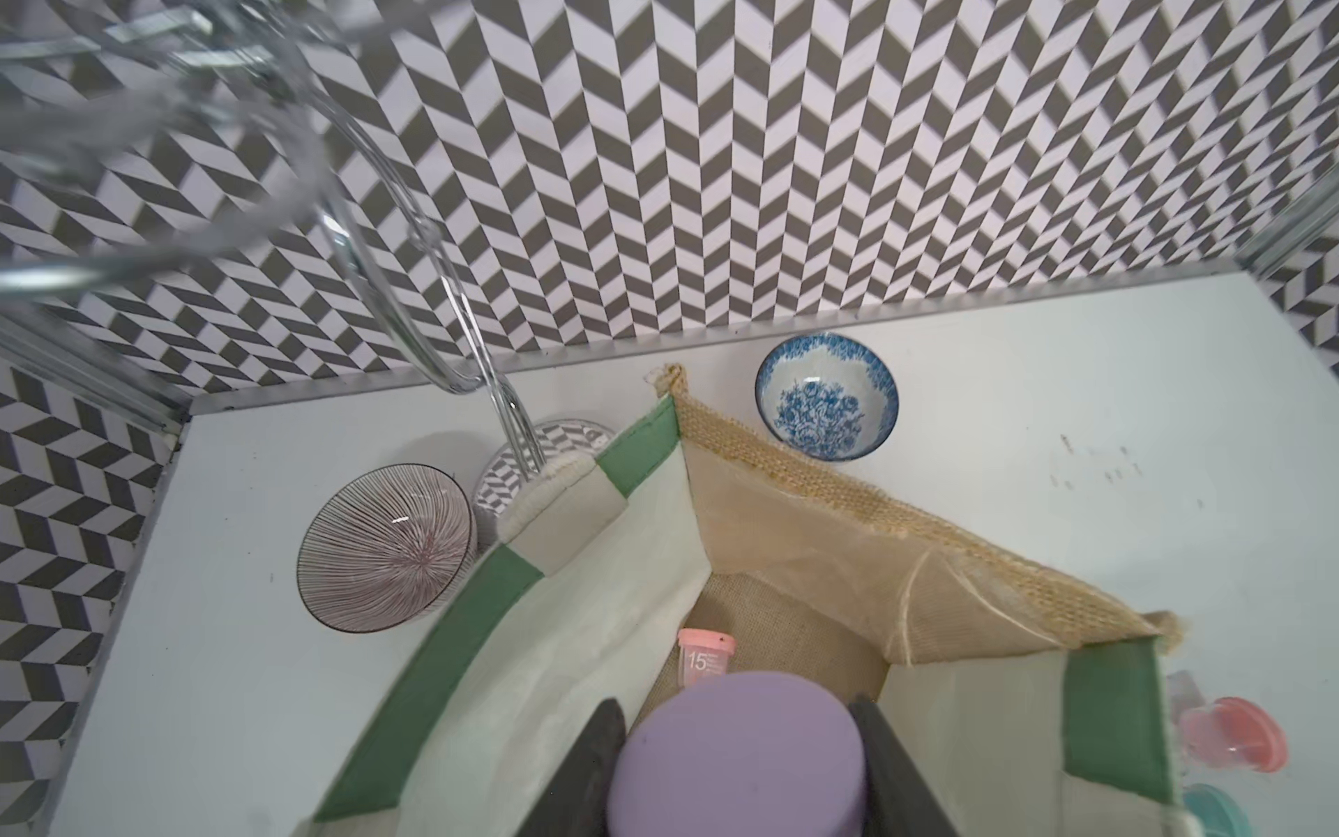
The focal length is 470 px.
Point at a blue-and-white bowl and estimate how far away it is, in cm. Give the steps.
Pixel: (825, 390)
Edges: (762, 363), (892, 428)
Apparent size = sqrt((892 - 762)**2 + (428 - 363)**2) = 145 px
Physical size ~ 13.2 cm
Depth = focal length * physical size / apparent size = 470 * 13.2 / 145 = 42.8 cm
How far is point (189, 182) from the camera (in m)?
0.32
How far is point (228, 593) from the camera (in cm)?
37.5
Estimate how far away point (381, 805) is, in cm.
14.2
